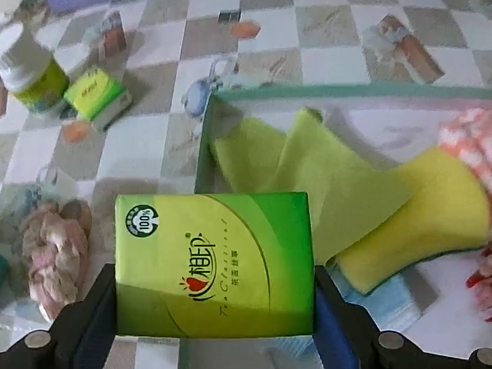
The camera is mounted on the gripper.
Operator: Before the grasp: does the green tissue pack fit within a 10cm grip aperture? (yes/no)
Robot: yes
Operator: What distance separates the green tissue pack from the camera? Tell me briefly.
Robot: About 10.5cm from the camera.
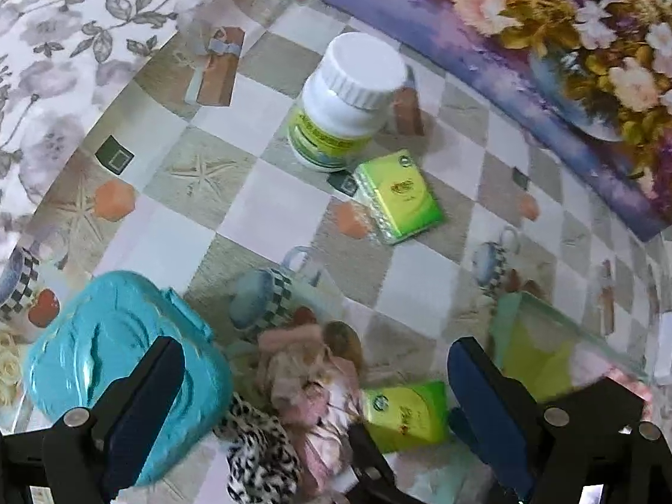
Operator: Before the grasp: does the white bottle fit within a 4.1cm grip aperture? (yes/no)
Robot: no
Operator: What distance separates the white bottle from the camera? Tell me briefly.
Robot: About 20.0cm from the camera.
